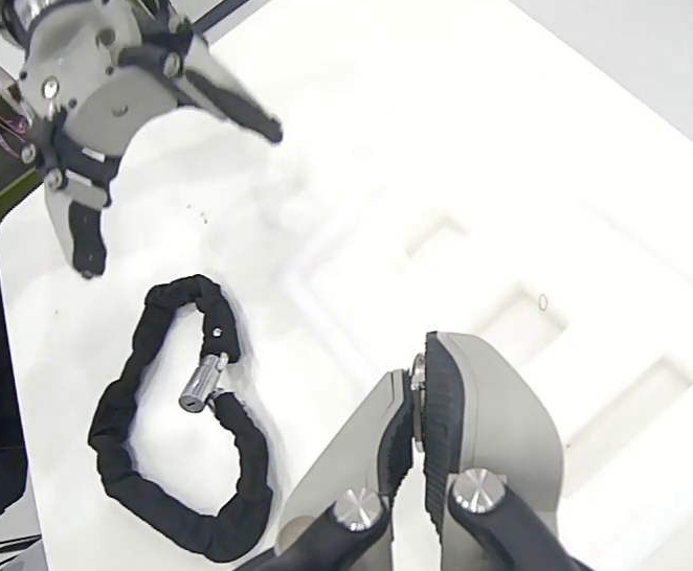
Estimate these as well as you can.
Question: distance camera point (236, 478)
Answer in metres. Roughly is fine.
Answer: 0.37m.

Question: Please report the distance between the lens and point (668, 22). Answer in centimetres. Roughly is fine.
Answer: 114cm.

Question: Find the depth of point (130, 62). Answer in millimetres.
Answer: 285mm.

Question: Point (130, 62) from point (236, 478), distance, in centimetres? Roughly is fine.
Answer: 27cm.

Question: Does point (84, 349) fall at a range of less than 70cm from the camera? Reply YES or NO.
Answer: YES.

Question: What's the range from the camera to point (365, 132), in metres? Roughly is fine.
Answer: 0.48m.

